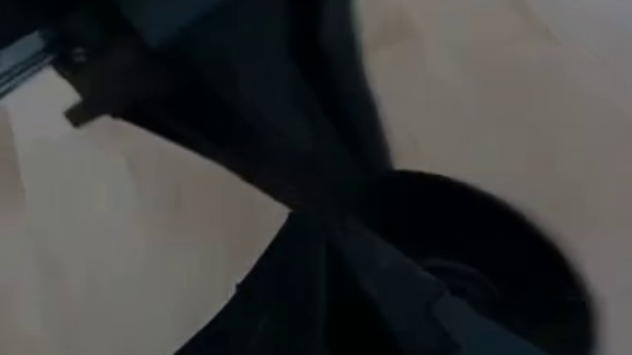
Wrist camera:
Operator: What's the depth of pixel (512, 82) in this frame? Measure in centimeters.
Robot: 23.8 cm
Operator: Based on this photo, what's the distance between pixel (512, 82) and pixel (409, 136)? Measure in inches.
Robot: 1.8 in
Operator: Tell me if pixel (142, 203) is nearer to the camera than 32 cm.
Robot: yes
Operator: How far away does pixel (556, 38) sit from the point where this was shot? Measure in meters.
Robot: 0.246 m
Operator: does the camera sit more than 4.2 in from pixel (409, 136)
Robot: yes
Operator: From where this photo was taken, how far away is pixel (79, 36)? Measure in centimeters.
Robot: 10.6 cm
